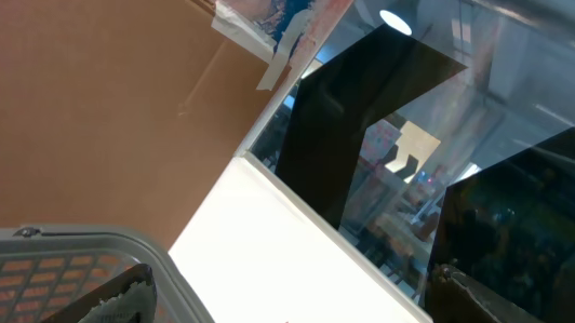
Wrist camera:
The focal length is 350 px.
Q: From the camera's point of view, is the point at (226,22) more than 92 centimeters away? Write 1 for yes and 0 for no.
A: 0
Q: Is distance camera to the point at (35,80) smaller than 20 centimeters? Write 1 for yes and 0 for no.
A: 0
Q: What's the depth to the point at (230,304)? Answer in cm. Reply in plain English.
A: Along the camera's viewing axis, the point at (230,304) is 79.2 centimeters out.
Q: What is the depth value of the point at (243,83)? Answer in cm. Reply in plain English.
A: The z-distance from the camera to the point at (243,83) is 70.5 centimeters.
